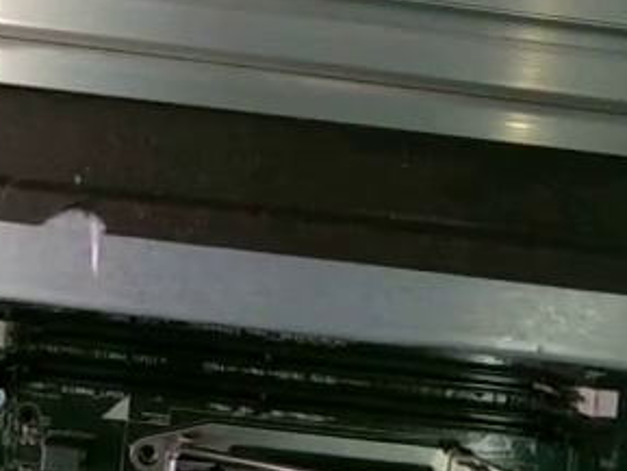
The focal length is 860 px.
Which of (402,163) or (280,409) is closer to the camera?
(402,163)

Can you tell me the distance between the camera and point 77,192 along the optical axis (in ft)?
0.236

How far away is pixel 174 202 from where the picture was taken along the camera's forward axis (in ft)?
0.241

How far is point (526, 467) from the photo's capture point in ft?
0.781

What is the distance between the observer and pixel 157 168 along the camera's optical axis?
0.237 feet

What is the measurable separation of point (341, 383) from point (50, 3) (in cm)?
13.3

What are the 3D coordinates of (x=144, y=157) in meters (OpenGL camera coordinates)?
(-0.014, 0.007, -0.072)

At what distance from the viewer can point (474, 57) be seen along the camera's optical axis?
25.2 cm

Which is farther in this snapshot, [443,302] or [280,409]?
[280,409]

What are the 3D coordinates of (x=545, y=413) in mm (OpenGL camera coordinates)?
(58, -45, -233)

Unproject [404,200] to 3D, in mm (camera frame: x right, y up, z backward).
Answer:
(8, 3, -76)

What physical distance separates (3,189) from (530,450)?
0.195 metres

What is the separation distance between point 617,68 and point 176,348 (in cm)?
14.8

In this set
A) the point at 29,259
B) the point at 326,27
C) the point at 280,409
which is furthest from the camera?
the point at 326,27

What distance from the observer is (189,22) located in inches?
9.52

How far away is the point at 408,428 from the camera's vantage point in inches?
9.11

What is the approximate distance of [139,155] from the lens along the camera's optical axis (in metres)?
0.072

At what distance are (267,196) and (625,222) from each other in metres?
0.031

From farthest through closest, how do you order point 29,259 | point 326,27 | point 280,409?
point 326,27 → point 280,409 → point 29,259

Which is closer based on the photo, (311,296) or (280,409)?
(311,296)

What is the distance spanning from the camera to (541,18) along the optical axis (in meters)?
0.253
